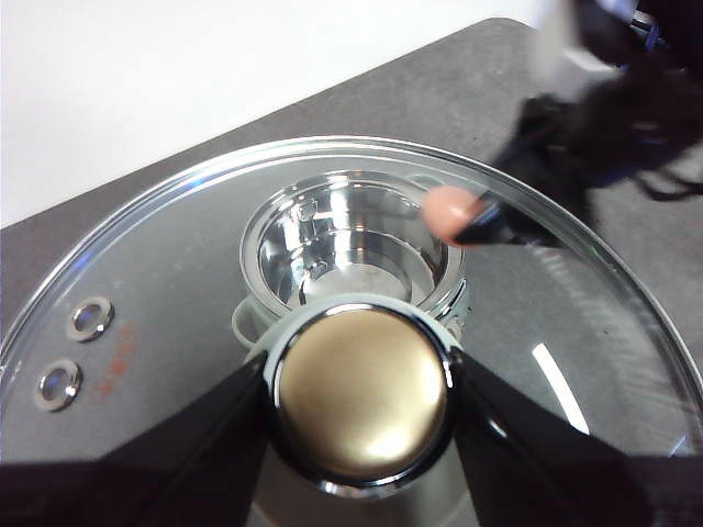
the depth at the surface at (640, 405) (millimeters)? 544 mm
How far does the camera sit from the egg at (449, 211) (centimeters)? 23.8 cm
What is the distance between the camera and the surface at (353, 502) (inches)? 4.8 in
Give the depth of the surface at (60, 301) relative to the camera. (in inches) 7.8 in
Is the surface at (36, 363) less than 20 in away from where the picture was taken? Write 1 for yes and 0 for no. 1
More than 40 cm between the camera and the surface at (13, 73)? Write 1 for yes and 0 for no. 1
